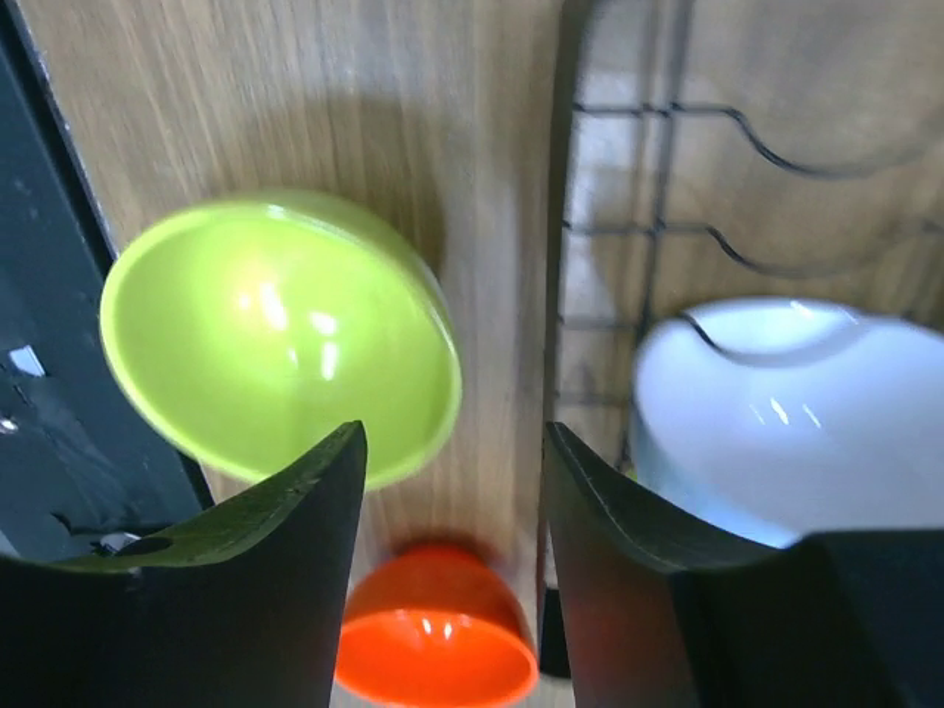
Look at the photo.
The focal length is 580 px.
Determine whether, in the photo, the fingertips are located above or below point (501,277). below
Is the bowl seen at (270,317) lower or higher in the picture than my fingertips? higher
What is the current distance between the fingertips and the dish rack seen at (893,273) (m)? 0.184
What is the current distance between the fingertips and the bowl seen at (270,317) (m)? 0.109
